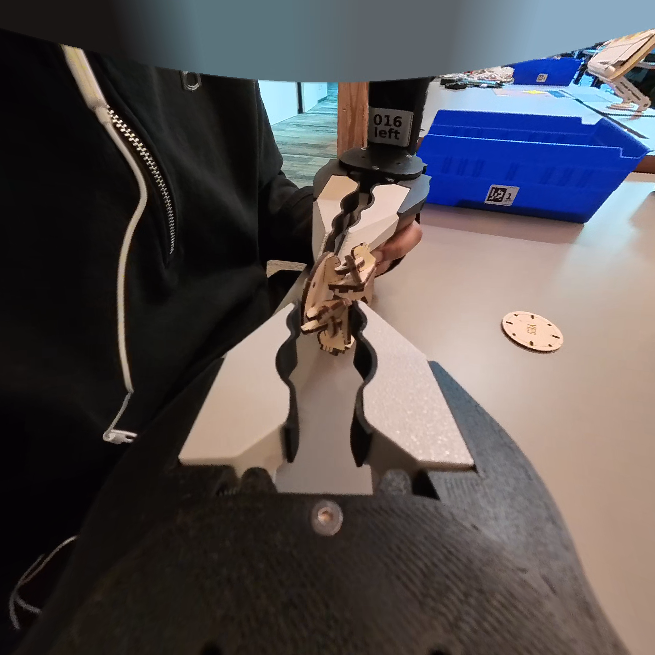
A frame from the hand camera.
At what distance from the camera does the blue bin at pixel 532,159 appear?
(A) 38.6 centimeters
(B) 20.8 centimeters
(A)

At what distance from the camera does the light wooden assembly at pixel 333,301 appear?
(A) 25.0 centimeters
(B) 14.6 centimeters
(B)

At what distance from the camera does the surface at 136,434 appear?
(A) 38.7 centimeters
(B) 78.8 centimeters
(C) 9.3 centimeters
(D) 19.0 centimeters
(D)

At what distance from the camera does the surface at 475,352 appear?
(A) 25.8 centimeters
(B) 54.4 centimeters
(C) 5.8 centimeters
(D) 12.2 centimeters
(A)

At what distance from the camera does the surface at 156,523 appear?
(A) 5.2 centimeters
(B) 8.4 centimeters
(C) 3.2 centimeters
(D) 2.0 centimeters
(A)

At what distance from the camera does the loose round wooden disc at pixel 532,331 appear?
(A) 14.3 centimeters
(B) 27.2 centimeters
(B)

